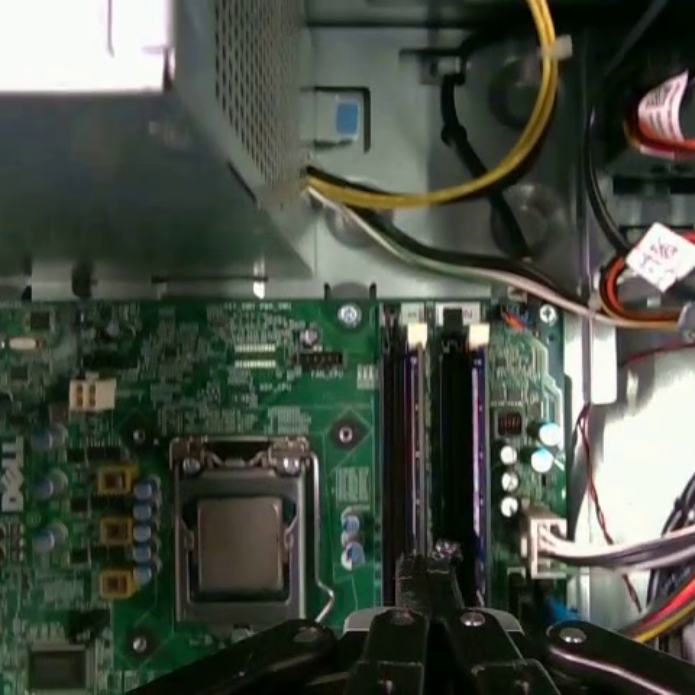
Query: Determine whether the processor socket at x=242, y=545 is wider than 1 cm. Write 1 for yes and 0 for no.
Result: 1
